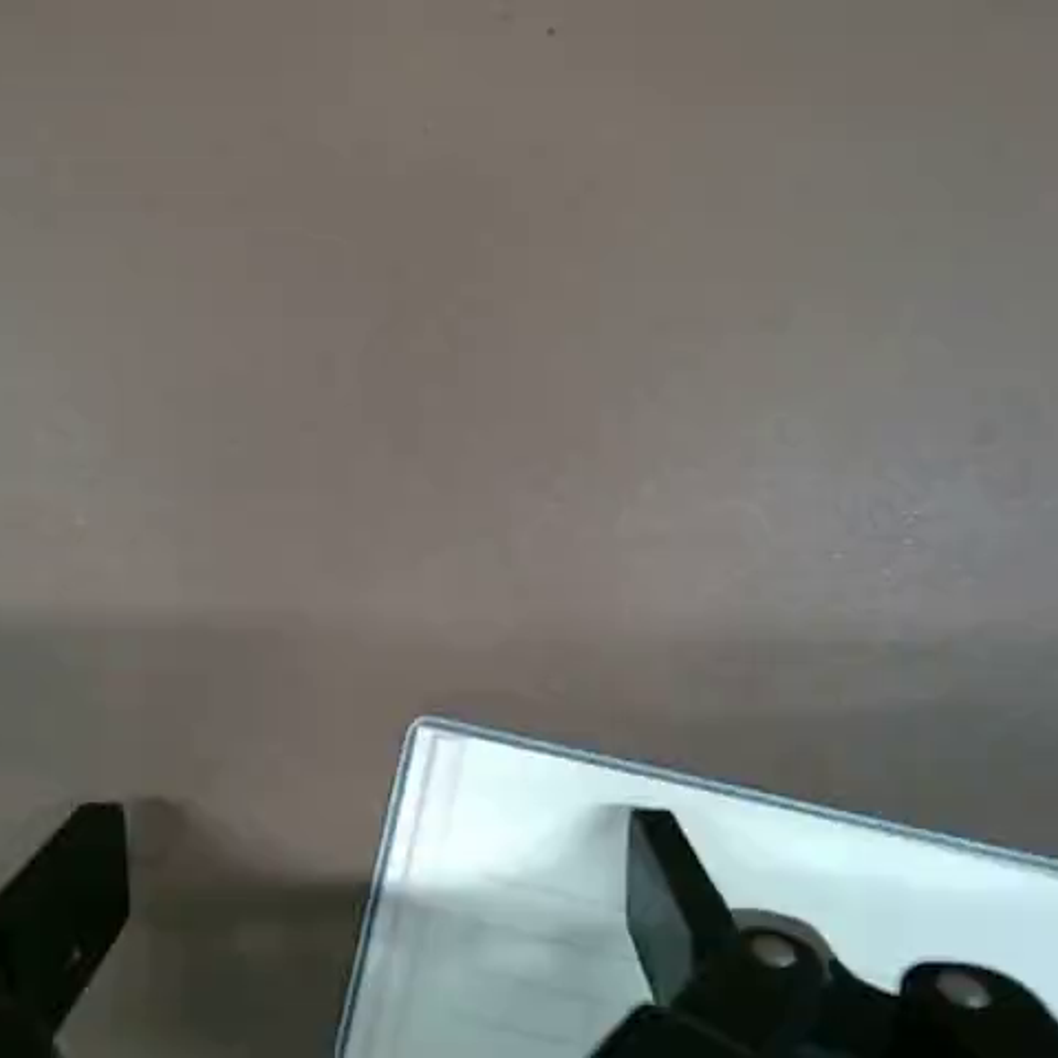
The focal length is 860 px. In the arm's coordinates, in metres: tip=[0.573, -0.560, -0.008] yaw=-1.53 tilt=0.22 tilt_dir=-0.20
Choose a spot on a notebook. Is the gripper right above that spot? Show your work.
Notebook: pixel (494, 942)
Where the gripper would land: (381, 818)
Offset right in the image ≈ 0.019 m
Offset up in the image ≈ -0.018 m
Image right, in the arm's axes = (cos(yaw), sin(yaw)) = (cos(-1.53), sin(-1.53)) = (0.041, -0.999)
Image up, in the arm's axes = (-sin(yaw), cos(yaw)) = (0.999, 0.041)
Move = offset right * image right + offset up * image up = 0.019 * (0.041, -0.999) + (-0.018) * (0.999, 0.041) = (-0.017, -0.020) m
Goal = tip + move = (0.573, -0.560) + (-0.017, -0.020) = (0.556, -0.580) m
Distance to move = sqrt((-0.017)^2 + (-0.020)^2) = 0.026 m
Lined up (within 0.02 m)? 0.026 >= 0.02, so no
